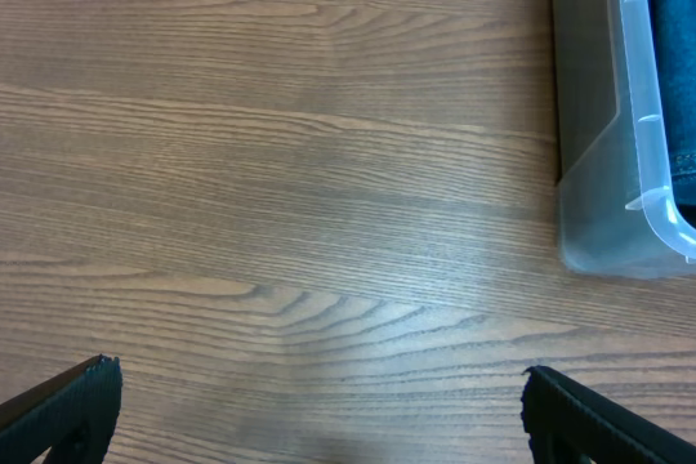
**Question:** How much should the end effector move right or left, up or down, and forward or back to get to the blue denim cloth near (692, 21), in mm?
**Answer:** 211 mm to the right / 76 mm up / 194 mm forward

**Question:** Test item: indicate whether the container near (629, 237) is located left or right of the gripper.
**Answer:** right

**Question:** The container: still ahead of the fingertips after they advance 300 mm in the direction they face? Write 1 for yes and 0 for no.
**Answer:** 0

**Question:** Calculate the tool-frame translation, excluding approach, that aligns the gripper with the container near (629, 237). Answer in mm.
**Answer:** 184 mm to the right / 38 mm down

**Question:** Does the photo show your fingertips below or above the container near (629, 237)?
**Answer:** below

